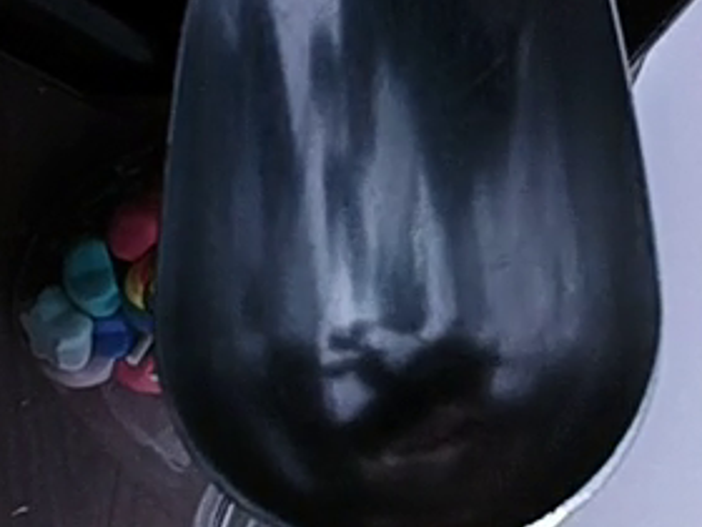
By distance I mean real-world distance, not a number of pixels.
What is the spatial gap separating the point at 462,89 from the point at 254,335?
3.9 centimetres

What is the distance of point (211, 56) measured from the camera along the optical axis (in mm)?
104

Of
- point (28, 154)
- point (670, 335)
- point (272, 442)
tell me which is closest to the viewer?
point (272, 442)

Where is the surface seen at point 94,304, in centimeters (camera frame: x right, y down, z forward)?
(-6.9, 1.2, 22.2)

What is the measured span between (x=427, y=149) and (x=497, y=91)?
12mm

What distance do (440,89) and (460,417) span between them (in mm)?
40

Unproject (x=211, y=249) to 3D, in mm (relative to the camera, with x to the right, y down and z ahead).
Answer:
(-16, -1, 98)

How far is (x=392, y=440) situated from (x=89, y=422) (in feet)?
0.75

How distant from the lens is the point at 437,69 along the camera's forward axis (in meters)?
0.10

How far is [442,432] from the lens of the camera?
9.5 centimetres

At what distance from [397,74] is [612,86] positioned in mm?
27

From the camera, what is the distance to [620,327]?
95 millimetres

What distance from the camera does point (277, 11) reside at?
10.4 centimetres

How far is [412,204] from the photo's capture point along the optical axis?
0.10m

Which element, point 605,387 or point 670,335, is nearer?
point 605,387

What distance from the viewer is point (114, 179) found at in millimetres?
234

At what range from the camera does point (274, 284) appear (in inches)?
3.86

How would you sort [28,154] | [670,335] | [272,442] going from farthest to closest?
[670,335]
[28,154]
[272,442]

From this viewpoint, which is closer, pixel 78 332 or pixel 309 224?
pixel 309 224

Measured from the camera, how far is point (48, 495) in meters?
0.31

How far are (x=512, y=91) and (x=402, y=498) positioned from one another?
5.0cm

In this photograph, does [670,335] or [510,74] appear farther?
[670,335]

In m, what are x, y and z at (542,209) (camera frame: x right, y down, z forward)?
(0.023, -0.006, 0.100)
